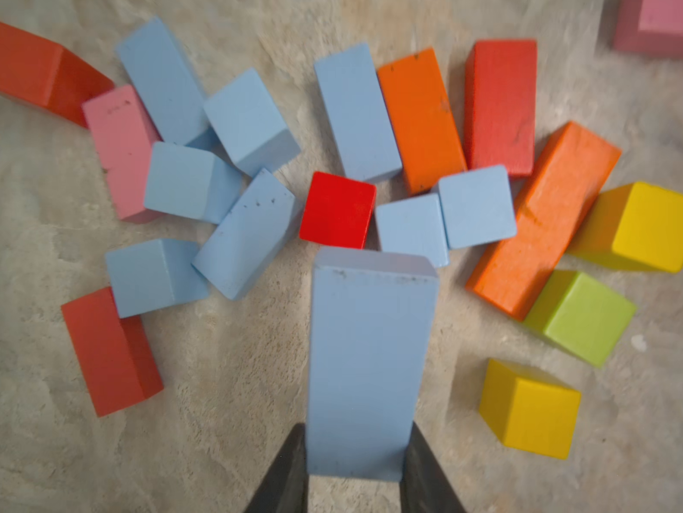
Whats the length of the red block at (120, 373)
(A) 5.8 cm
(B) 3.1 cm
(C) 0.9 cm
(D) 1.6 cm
A
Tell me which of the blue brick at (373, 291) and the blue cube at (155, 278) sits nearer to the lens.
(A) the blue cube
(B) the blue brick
B
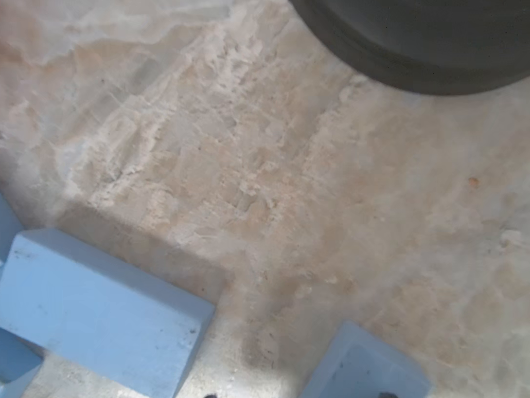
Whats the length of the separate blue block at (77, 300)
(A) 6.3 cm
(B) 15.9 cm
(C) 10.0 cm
A
